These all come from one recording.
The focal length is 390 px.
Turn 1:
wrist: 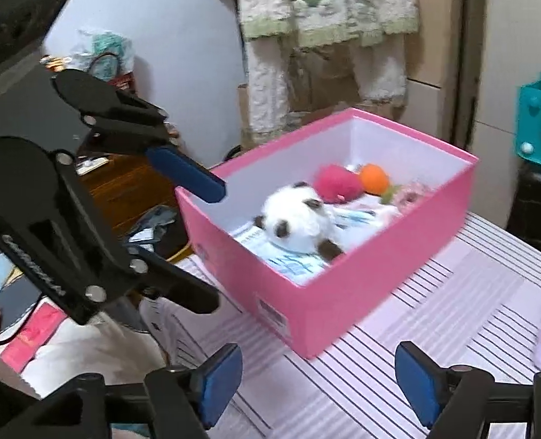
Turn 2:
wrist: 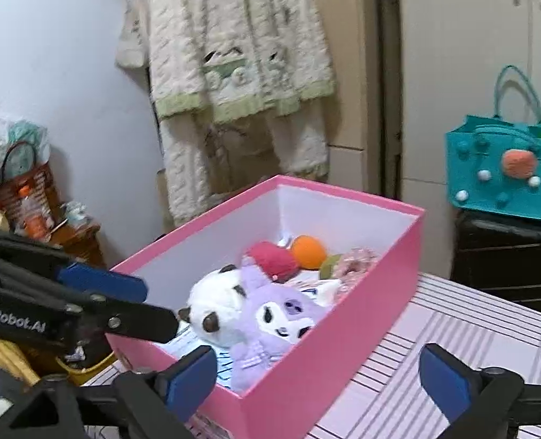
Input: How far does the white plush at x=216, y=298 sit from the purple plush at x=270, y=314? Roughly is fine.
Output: About 7 cm.
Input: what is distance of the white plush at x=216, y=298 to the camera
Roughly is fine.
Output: About 36 cm.
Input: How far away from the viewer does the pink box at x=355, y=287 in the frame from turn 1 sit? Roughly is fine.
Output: About 35 cm.
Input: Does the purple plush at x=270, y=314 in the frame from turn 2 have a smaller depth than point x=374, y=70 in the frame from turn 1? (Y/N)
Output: Y.
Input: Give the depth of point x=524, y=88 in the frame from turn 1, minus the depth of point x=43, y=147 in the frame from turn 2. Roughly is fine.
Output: -42 cm.
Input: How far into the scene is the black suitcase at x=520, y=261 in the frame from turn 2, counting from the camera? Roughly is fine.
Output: About 80 cm.
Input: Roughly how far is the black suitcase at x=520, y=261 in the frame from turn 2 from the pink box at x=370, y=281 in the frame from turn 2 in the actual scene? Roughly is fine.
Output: About 70 cm.
